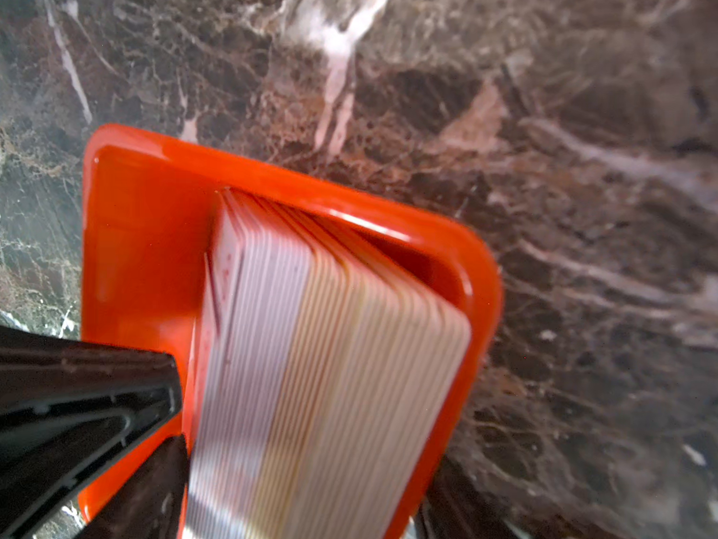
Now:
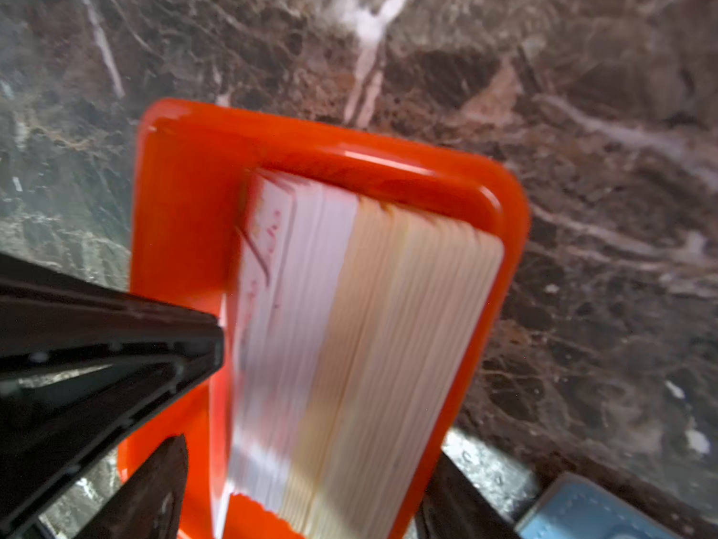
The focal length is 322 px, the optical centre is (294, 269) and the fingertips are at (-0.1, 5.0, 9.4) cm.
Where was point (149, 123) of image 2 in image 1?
[92, 154]
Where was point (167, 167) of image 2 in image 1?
[115, 199]
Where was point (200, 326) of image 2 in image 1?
[148, 373]
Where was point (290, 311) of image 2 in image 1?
[241, 370]
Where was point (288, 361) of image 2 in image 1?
[240, 423]
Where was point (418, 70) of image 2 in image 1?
[392, 92]
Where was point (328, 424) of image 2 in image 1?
[285, 487]
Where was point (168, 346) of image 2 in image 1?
[109, 399]
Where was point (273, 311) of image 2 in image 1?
[224, 366]
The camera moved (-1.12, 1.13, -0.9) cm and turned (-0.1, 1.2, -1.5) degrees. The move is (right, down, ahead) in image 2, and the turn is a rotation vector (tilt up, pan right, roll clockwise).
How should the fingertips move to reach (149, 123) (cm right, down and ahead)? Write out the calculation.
Match in image 1: (92, 154)
Lens distortion: small
Without the rotation = (92, 154) rotated by (0.1, -1.2, 1.5) degrees = (85, 146)
Disparity in x = 85 - 149 = -64 px
Pixels from centre = 85 - 294 = -209 px
Depth = (focal length * move right - pixels from centre * move ahead) / disparity = (322 * (-1.12) - (-209) * (-0.9)) / (-64) = (-360.64 - 188.1) / (-64) = -548.74 / (-64) = 8.6 cm
Right of the camera: about -3.9 cm
Down from the camera: about -3.6 cm
Offset = (right, down, depth) - fingertips = (-3.9, -3.6, 8.6) - (-0.1, 5.0, 9.4) = (-3.8, -8.6, -0.8) cm
Between the fingers? no
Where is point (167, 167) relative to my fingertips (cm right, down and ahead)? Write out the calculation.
Match in image 1: (115, 199)
Lens distortion: small
Without the rotation = (115, 199) rotated by (0.1, -1.2, 1.5) degrees = (108, 193)
Disparity in x = 108 - 167 = -59 px
Pixels from centre = 108 - 294 = -186 px
Depth = (focal length * move right - pixels from centre * move ahead) / disparity = (322 * (-1.12) - (-186) * (-0.9)) / (-59) = (-360.64 - 167.4) / (-59) = -528.04 / (-59) = 8.9 cm
Right of the camera = (x - centre x) * depth / focal length = (167 - 294) * 8.9 / 322 = -3.5 cm
Down from the camera = (y - centre y) * depth / focal length = (167 - 269) * 8.9 / 322 = -2.8 cm
Offset = (right, down, depth) - fingertips = (-3.5, -2.8, 8.9) - (-0.1, 5.0, 9.4) = (-3.4, -7.8, -0.5) cm
Between the fingers? no
